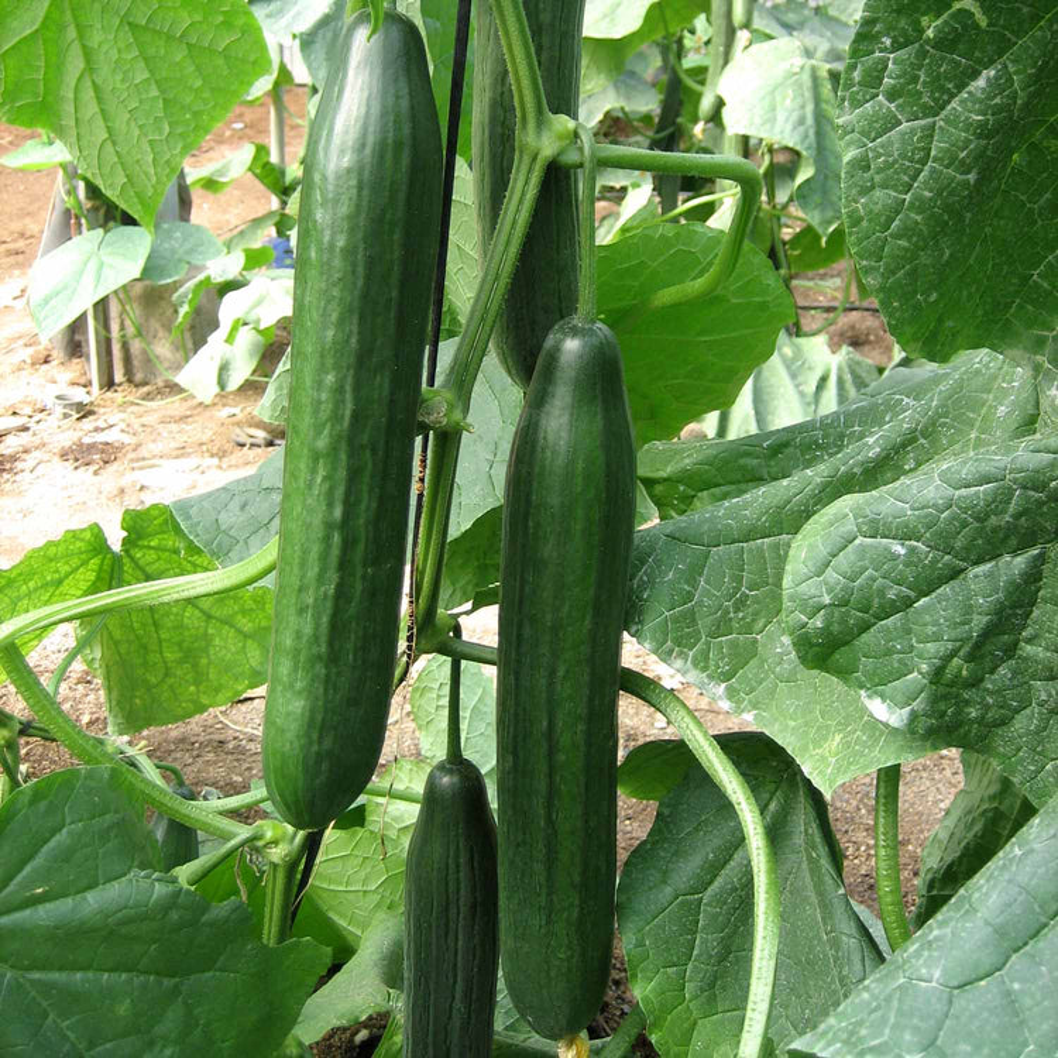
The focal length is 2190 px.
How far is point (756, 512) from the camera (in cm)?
74.1
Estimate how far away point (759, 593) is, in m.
0.728
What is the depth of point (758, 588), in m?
0.728
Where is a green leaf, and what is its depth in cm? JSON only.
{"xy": [754, 538], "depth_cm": 73.7}
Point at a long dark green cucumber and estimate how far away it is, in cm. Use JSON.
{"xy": [353, 416], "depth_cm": 59.7}
